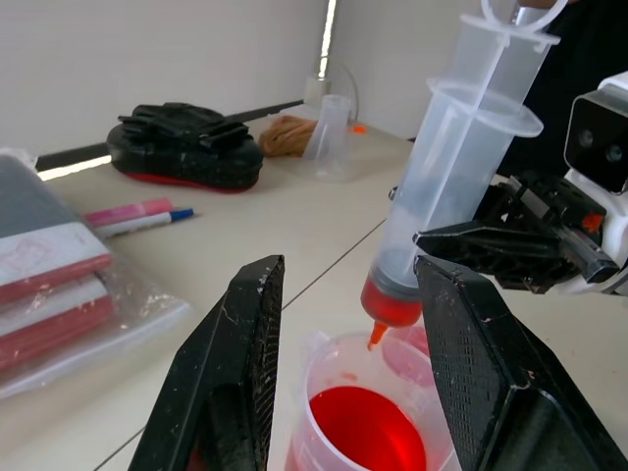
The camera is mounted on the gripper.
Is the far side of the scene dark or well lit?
The pale wall and tabletop at the back are well lit, with a bright light strip near the corner.
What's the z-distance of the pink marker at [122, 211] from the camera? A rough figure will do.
48 cm
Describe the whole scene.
Two black gripper fingers reach in from the bottom over a pale tabletop, with a plastic cup of red liquid between them. Another black gripper on the right holds a large clear syringe with its tip over the cup. Behind are a plastic bag of packaged items, two markers, a black object with a red edge and an upturned clear cup.
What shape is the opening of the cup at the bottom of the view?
Round
